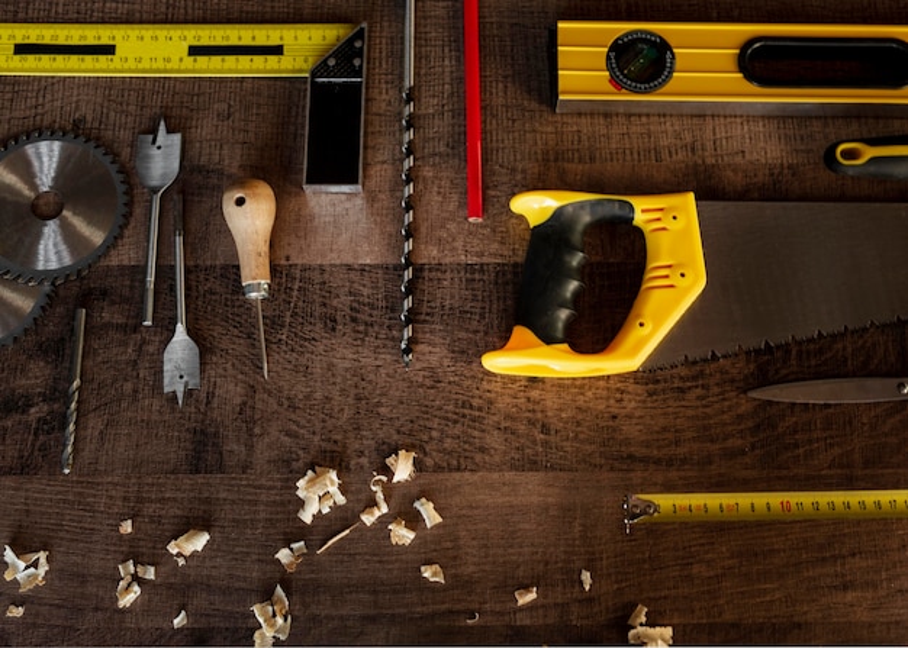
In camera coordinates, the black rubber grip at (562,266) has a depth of 75.4 cm.
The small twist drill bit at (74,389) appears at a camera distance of 76.9 cm.
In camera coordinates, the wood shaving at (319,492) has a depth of 75.2 cm.
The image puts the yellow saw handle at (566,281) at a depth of 75.3 cm.
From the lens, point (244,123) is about 81.7 cm away.
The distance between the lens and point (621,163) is 80.6 cm.
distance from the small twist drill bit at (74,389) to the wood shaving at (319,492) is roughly 17.2 cm
